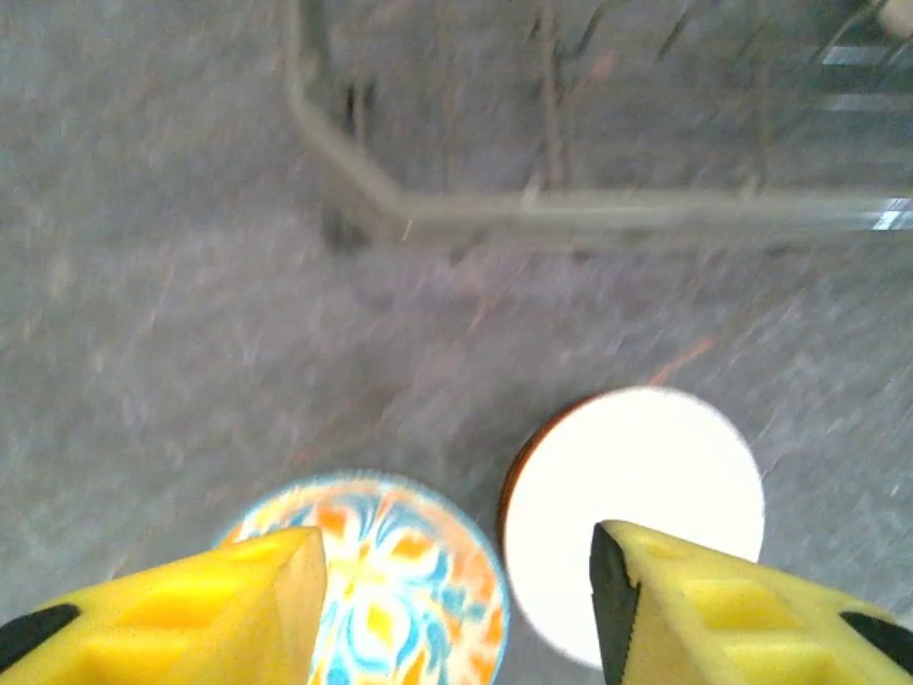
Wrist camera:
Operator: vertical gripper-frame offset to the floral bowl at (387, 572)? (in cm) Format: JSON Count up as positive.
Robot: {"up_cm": -13.1}
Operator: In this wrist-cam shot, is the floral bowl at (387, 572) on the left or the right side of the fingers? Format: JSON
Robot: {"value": "left"}
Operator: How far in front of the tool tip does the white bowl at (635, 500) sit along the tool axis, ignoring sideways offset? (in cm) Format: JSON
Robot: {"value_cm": 12.2}
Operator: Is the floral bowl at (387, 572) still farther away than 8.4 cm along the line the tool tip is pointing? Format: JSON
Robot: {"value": true}
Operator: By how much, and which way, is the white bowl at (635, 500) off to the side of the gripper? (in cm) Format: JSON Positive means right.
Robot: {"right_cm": 7.8}
